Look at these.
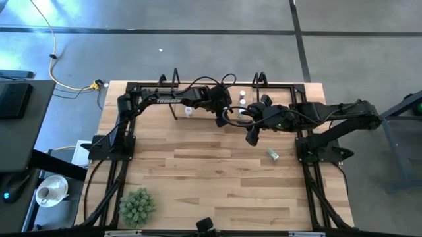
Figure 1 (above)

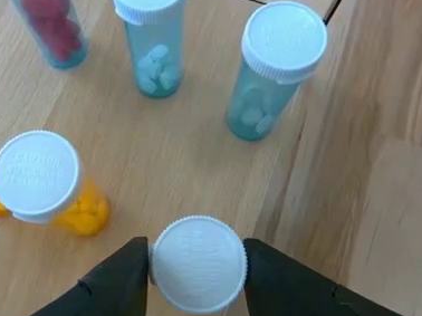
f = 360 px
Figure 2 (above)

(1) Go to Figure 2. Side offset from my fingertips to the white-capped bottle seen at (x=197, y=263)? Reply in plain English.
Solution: Close to 0.1 inches left.
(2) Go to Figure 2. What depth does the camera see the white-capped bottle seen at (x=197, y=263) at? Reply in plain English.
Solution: Depth: 3.7 inches.
